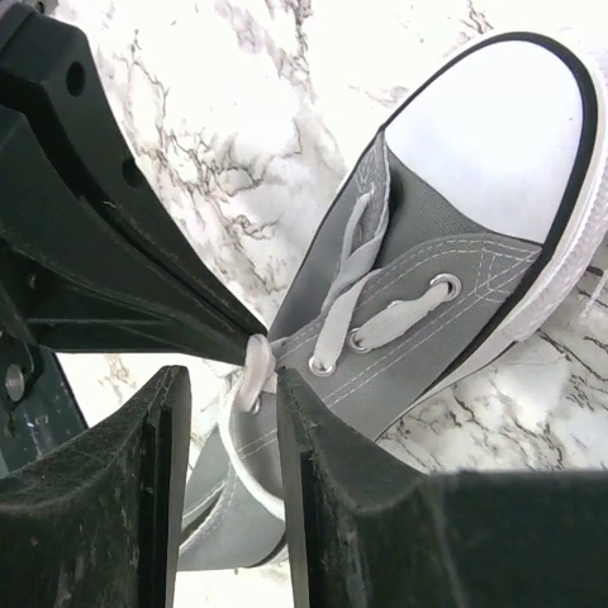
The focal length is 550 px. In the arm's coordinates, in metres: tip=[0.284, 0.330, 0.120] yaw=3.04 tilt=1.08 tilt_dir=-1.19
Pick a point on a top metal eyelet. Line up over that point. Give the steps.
Top metal eyelet: pixel (447, 279)
Spot straight below the gripper: (328, 364)
Gap right in the picture: about 0.036 m
Gap up in the picture: about 0.027 m
Picture right, in the arm's axes = (cos(yaw), sin(yaw)) = (cos(3.04), sin(3.04)) = (-0.995, 0.101)
Picture up, in the arm's axes = (-sin(yaw), cos(yaw)) = (-0.101, -0.995)
Move = gap right * picture right + gap up * picture up = 0.036 * (-0.995, 0.101) + 0.027 * (-0.101, -0.995) = (-0.039, -0.023) m
New position = tip + move = (0.284, 0.330) + (-0.039, -0.023) = (0.245, 0.307) m
Distance to move = sqrt((-0.039)^2 + (-0.023)^2) = 0.045 m
Lined up before moving (within 0.02 m)? 0.045 >= 0.02, so no
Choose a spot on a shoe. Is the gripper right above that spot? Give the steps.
Shoe: pixel (470, 215)
Spot straight below the gripper: (328, 364)
Gap right in the picture: about 0.044 m
Gap up in the picture: about 0.046 m
Picture right, in the arm's axes = (cos(yaw), sin(yaw)) = (cos(3.04), sin(3.04)) = (-0.995, 0.101)
Picture up, in the arm's axes = (-sin(yaw), cos(yaw)) = (-0.101, -0.995)
Move = gap right * picture right + gap up * picture up = 0.044 * (-0.995, 0.101) + 0.046 * (-0.101, -0.995) = (-0.048, -0.041) m
New position = tip + move = (0.284, 0.330) + (-0.048, -0.041) = (0.236, 0.289) m
Distance to move = sqrt((-0.048)^2 + (-0.041)^2) = 0.063 m
Lined up (within 0.02 m)? 0.063 >= 0.02, so no
